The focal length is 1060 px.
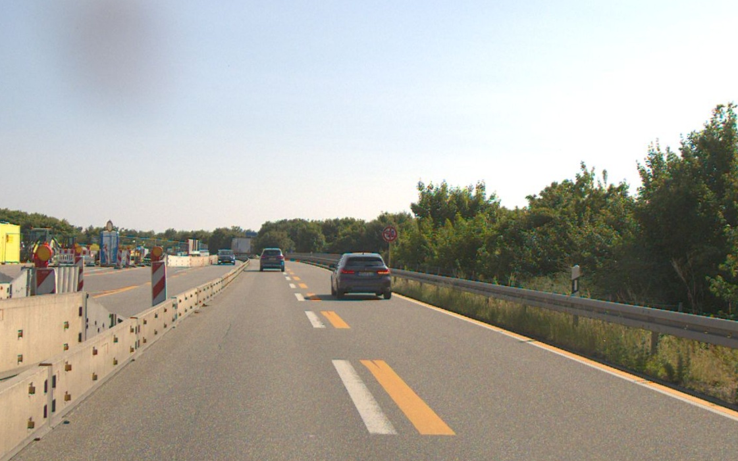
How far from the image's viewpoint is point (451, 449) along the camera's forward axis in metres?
8.40

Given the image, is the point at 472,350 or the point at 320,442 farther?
the point at 472,350

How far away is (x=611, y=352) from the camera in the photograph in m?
16.0

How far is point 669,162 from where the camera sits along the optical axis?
28.7m

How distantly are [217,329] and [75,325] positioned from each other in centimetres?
571

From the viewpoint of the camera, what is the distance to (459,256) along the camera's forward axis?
57279 millimetres

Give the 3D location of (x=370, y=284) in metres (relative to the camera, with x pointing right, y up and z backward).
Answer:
(0.06, -1.61, -33.29)

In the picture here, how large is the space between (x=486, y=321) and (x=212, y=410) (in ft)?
47.9

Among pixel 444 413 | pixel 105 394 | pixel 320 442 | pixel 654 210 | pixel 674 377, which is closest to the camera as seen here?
pixel 320 442

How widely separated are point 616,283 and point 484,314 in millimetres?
3550

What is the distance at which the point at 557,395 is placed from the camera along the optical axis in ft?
38.2

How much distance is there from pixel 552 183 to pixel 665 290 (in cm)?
1952

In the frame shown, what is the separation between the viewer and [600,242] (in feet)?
104

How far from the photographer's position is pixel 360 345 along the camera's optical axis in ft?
56.8

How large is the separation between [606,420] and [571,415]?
15.6 inches

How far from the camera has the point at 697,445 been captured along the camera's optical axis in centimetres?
881

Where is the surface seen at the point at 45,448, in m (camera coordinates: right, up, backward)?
(-2.49, -1.60, -8.03)

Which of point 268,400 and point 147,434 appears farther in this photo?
point 268,400

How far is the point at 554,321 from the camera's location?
780 inches

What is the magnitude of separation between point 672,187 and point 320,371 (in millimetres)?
15400

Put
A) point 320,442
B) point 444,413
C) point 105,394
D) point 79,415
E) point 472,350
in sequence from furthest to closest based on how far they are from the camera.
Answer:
point 472,350
point 105,394
point 444,413
point 79,415
point 320,442

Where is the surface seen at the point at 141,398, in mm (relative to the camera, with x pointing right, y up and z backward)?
(-2327, -1641, -10706)
